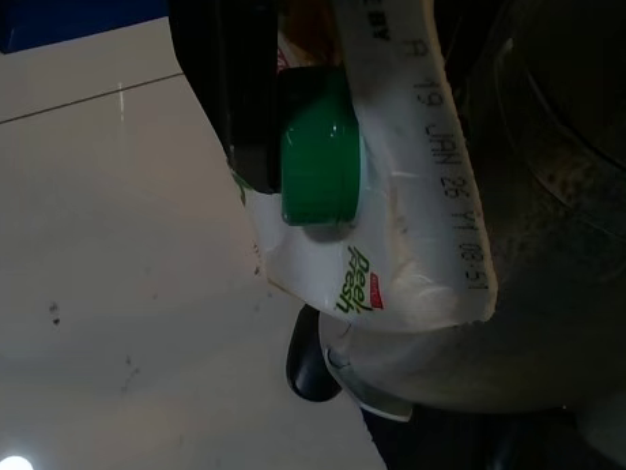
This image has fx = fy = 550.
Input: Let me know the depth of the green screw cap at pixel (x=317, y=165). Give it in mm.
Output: approx. 85mm
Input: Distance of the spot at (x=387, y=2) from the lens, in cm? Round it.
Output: approx. 7cm
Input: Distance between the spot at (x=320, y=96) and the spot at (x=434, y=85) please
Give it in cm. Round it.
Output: approx. 2cm
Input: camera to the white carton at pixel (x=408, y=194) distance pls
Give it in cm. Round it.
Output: approx. 8cm
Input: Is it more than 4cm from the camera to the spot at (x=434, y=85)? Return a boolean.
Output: true
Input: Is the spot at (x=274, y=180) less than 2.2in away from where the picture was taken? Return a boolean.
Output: false
